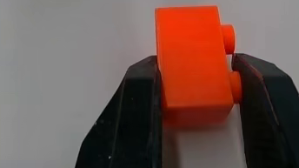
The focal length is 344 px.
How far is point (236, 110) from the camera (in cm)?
10.6
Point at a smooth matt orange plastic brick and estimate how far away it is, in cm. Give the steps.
Position in the image: (192, 61)
Edges: (159, 70), (228, 62)
Size in the image = sqrt((228 - 159)**2 + (70 - 62)**2) = 69 px
Real size ~ 1.8 cm
Distance from the camera = focal length * real size / size in the image = 344 * 1.8 / 69 = 9.0 cm
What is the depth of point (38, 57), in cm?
11.5
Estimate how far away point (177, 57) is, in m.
0.09
